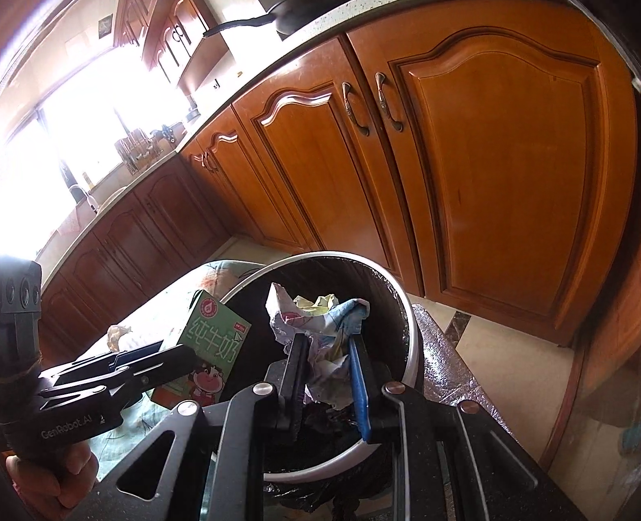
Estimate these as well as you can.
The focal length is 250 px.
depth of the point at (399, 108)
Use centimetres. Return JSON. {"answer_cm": 35.3}
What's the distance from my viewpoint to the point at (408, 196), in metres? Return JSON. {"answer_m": 0.487}
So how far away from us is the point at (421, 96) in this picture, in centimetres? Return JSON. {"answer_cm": 31.3}
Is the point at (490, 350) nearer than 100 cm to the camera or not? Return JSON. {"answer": true}
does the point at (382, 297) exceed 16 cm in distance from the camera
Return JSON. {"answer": true}
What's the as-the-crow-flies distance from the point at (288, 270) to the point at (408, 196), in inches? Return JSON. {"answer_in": 13.6}
